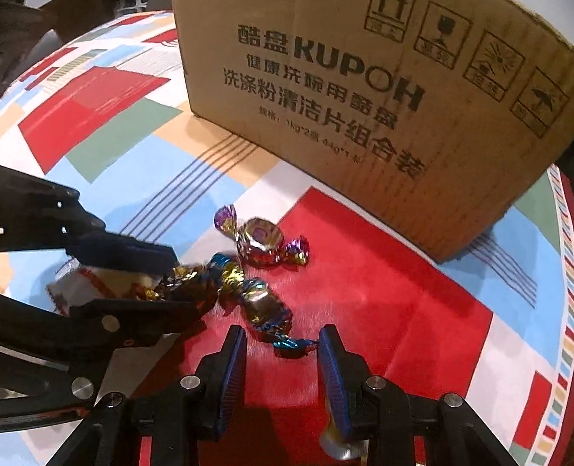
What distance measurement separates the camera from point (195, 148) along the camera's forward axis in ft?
0.618

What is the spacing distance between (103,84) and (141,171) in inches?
9.13

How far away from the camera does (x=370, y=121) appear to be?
117 mm

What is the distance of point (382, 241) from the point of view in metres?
0.159

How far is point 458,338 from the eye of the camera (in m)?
0.130

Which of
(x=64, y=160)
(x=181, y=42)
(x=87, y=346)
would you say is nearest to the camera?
(x=87, y=346)

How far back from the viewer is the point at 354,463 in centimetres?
9.2

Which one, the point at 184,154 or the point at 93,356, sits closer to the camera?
the point at 93,356

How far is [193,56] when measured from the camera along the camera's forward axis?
0.150m

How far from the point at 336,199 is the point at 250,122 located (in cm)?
8.0

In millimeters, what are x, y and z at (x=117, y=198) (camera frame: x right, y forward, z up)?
(-120, 162, 27)

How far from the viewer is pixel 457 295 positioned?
0.144m

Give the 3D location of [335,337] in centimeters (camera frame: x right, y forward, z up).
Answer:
(2.0, 10.3, -4.3)

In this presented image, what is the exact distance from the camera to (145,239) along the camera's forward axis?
0.147 metres

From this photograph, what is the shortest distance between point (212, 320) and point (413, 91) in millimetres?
142

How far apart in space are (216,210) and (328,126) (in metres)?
0.083

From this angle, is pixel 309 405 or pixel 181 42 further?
pixel 181 42

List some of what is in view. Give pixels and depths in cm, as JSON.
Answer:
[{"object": "box", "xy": [364, 83], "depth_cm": 10.3}, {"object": "blue-gold candy", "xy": [264, 303], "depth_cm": 11.9}, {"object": "purple-gold candy", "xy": [260, 239], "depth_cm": 13.6}]
